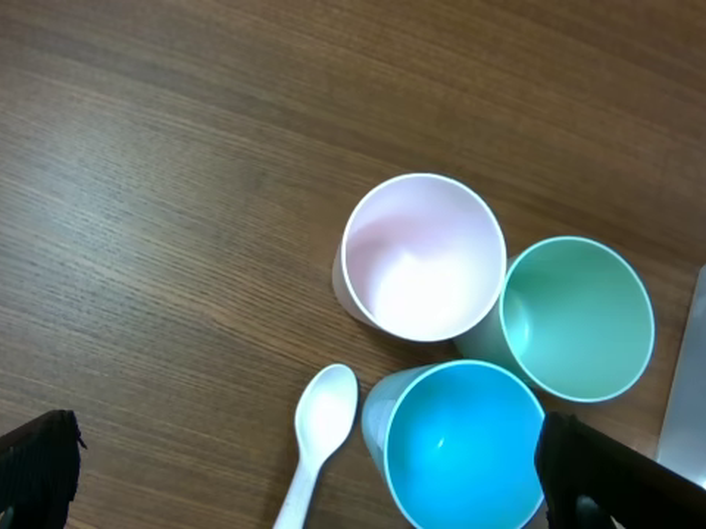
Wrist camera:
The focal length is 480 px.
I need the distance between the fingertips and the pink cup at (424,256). 20.1 centimeters
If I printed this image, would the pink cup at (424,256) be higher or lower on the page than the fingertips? higher
